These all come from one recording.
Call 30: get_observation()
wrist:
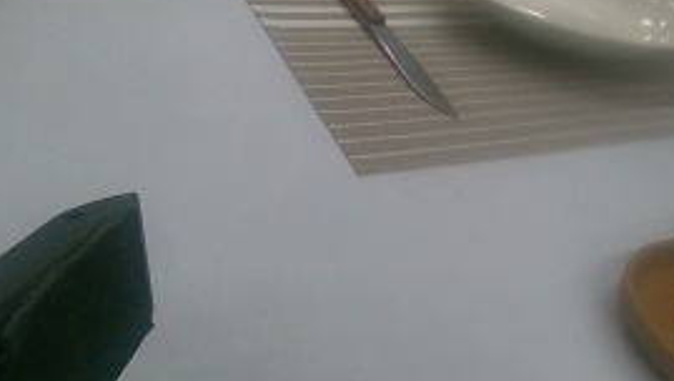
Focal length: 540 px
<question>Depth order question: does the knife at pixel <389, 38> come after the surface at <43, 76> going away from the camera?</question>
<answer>Yep.</answer>
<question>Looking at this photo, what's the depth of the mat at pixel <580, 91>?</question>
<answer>About 32.5 cm.</answer>
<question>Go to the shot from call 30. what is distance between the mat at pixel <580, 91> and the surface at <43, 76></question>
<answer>About 29.3 cm.</answer>
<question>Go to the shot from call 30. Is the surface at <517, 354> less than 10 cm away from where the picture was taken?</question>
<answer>Nope.</answer>
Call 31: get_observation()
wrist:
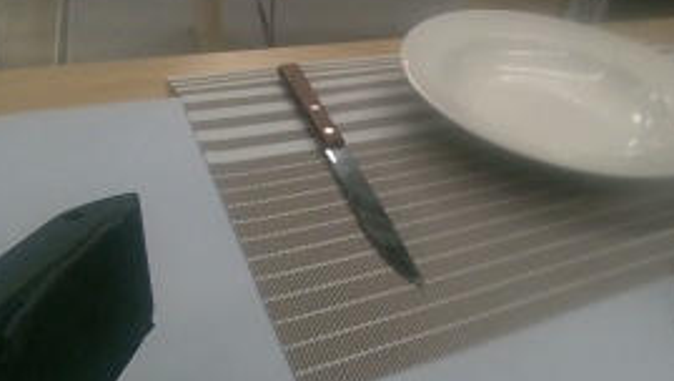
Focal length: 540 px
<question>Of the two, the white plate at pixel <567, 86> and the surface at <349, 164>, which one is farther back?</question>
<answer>The white plate at pixel <567, 86>.</answer>
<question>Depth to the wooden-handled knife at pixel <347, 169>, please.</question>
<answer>About 31.0 cm.</answer>
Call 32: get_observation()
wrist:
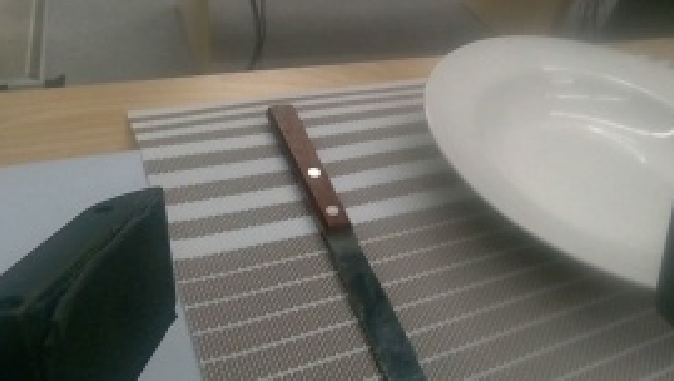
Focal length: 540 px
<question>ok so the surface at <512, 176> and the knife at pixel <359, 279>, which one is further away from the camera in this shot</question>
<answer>The surface at <512, 176>.</answer>
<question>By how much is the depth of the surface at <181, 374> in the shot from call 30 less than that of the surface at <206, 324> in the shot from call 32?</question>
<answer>5.4 cm.</answer>
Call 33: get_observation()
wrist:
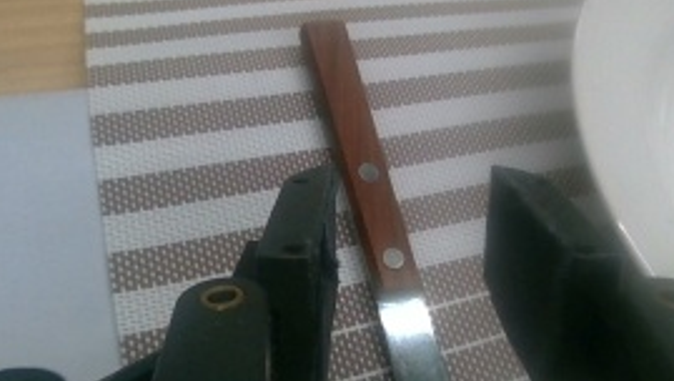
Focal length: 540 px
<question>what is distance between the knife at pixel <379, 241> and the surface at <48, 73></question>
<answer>About 13.2 cm.</answer>
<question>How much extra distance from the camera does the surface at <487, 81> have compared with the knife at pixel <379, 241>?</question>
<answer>About 4.6 cm.</answer>
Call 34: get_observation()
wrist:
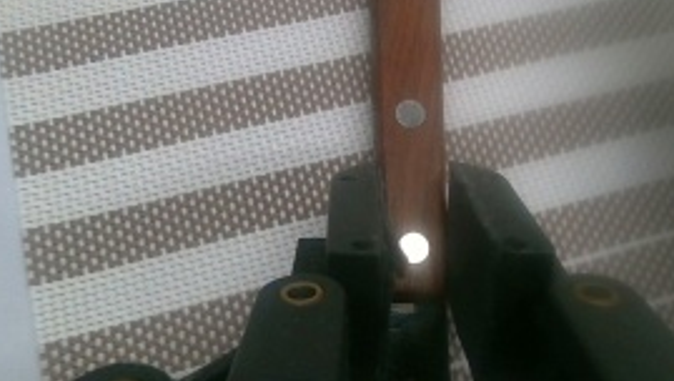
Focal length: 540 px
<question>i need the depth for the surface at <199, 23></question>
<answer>About 12.5 cm.</answer>
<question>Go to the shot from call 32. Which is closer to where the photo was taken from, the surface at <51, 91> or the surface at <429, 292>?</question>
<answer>The surface at <429, 292>.</answer>
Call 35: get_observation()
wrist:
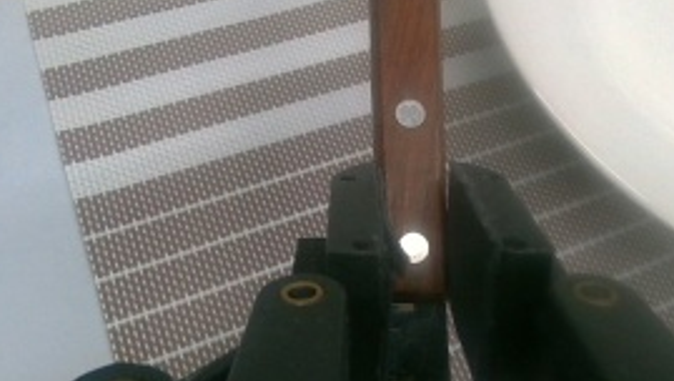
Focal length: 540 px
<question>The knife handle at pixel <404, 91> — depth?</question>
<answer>About 10.2 cm.</answer>
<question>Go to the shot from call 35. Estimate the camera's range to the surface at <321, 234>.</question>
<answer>About 15.8 cm.</answer>
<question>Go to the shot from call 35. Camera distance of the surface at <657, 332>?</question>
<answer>About 6.4 cm.</answer>
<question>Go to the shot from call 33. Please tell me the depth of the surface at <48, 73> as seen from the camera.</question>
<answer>About 19.3 cm.</answer>
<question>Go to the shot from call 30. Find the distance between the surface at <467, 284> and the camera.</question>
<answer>About 19.0 cm.</answer>
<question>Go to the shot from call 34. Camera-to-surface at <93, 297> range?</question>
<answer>About 10.6 cm.</answer>
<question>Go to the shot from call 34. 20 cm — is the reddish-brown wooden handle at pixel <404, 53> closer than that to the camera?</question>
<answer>Yep.</answer>
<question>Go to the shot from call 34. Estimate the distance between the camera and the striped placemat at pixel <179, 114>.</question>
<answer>About 11.8 cm.</answer>
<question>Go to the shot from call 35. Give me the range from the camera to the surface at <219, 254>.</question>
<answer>About 15.4 cm.</answer>
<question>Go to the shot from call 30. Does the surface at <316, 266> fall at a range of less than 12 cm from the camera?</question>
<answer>Nope.</answer>
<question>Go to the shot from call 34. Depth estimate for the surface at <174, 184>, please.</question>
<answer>About 11.4 cm.</answer>
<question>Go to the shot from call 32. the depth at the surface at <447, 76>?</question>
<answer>About 30.8 cm.</answer>
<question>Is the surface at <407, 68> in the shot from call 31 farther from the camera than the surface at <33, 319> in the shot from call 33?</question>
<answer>Yep.</answer>
